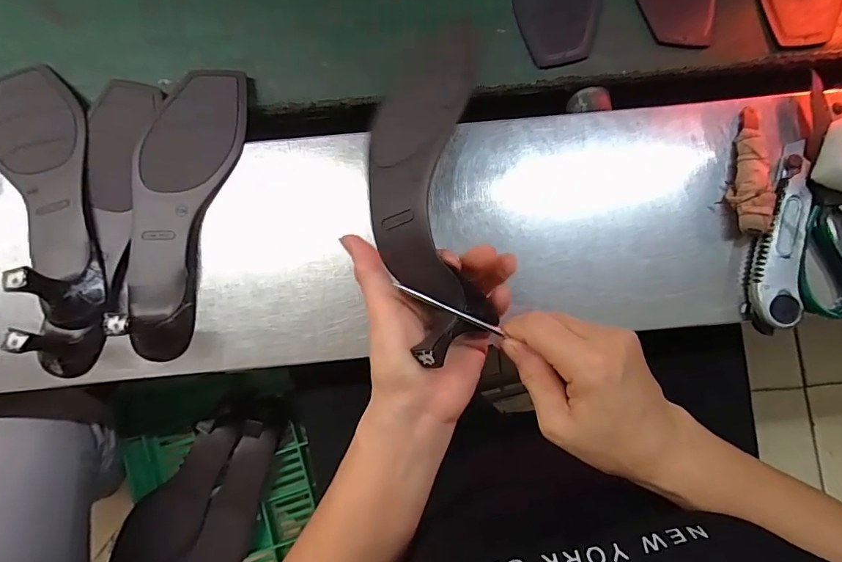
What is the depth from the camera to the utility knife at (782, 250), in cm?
36.7
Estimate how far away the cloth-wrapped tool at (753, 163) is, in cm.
36.8
